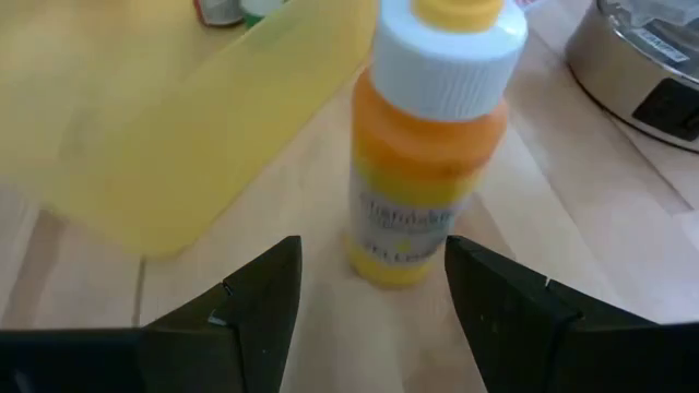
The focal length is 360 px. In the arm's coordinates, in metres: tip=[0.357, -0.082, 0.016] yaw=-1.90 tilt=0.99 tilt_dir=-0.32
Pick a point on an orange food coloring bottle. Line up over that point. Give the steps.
Orange food coloring bottle: at (425, 153)
Spot straight below the gripper: (381, 255)
Error right in the picture ≈ 0.006 m
Error up in the picture ≈ -0.001 m
Picture right, in the arm's axes = (cos(yaw), sin(yaw)) = (cos(-1.90), sin(-1.90)) = (-0.323, -0.946)
Picture up, in the arm's axes = (-sin(yaw), cos(yaw)) = (0.946, -0.323)
Move = error right × picture right + error up × picture up = 0.006 × (-0.323, -0.946) + (-0.001) × (0.946, -0.323) = (-0.003, -0.005) m
New position = tip + move = (0.357, -0.082) + (-0.003, -0.005) = (0.354, -0.087) m
Length of the move = √((-0.003)² + (-0.005)²) = 0.006 m
Lined up to begin with (within 0.02 m)? 0.006 < 0.02, so yes
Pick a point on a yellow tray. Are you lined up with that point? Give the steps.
Yellow tray: at (164, 130)
Spot straight below the gripper: (381, 255)
Error right in the picture ≈ -0.064 m
Error up in the picture ≈ 0.027 m
Picture right, in the arm's axes = (cos(yaw), sin(yaw)) = (cos(-1.90), sin(-1.90)) = (-0.323, -0.946)
Picture up, in the arm's axes = (-sin(yaw), cos(yaw)) = (0.946, -0.323)
Move = error right × picture right + error up × picture up = -0.064 × (-0.323, -0.946) + 0.027 × (0.946, -0.323) = (0.046, 0.052) m
New position = tip + move = (0.357, -0.082) + (0.046, 0.052) = (0.403, -0.030) m
Length of the move = √(0.046² + 0.052²) = 0.069 m
Lined up (within 0.02 m)? 0.069 ≥ 0.02, so no
